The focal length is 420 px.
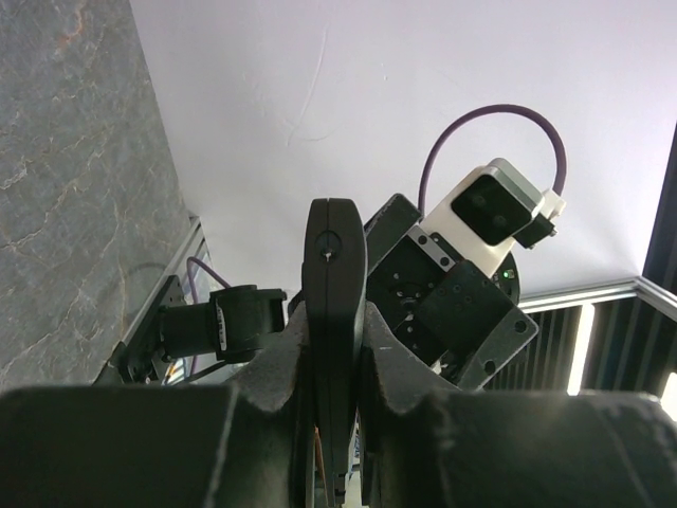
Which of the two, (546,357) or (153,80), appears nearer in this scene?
(153,80)

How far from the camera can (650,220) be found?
0.872 metres

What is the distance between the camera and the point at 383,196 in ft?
2.600

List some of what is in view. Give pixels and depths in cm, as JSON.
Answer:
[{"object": "remote control", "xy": [333, 275], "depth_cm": 8.7}]

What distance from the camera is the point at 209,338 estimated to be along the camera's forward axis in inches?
19.09

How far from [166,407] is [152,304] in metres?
0.522

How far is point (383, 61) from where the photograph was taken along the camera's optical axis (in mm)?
689

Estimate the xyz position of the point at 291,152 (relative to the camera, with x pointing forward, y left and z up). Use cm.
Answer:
(73.2, 9.5, 18.0)

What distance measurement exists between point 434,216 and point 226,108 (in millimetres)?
519

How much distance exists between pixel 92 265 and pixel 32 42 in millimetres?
192

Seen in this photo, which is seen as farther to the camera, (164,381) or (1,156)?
(164,381)

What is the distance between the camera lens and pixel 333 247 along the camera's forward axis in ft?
0.293

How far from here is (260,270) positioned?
0.830 metres

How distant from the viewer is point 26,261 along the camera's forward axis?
298 millimetres

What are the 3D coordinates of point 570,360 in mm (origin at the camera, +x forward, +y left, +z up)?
(2953, -1620, -757)

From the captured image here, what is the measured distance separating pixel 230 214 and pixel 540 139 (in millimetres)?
595

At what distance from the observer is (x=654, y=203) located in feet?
2.810

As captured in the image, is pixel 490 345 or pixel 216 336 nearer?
pixel 490 345
